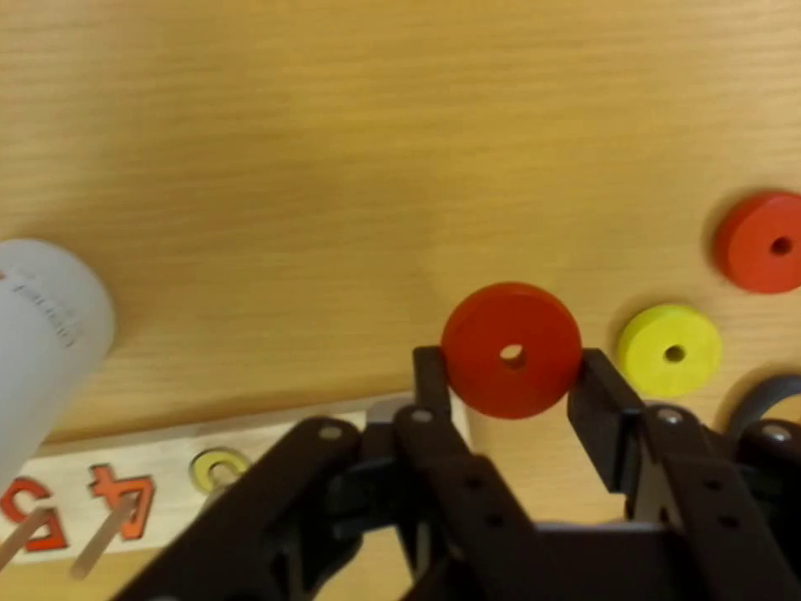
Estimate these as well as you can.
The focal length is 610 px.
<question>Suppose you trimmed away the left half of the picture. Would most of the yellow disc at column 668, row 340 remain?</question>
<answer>yes</answer>
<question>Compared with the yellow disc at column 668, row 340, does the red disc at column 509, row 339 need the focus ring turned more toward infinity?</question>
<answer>no</answer>
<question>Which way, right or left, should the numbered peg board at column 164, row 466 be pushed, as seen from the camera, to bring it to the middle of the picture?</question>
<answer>right</answer>
